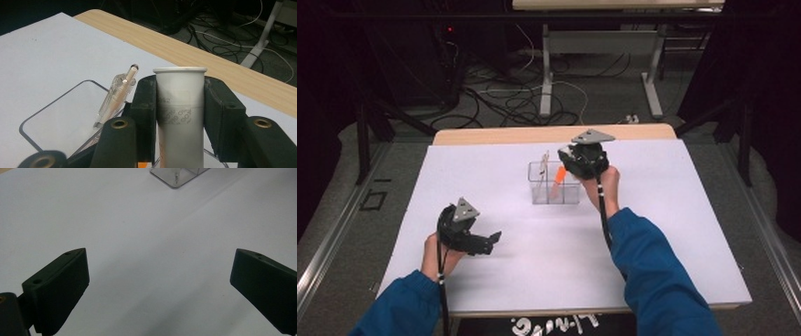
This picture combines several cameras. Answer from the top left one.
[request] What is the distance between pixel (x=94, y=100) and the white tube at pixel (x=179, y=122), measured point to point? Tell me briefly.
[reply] distance from pixel (x=94, y=100) to the white tube at pixel (x=179, y=122) is roughly 10.7 cm
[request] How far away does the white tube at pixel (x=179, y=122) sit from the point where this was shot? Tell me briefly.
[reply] The white tube at pixel (x=179, y=122) lies at roughly 8.7 cm from the camera.
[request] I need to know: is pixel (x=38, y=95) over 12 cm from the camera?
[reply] Yes.
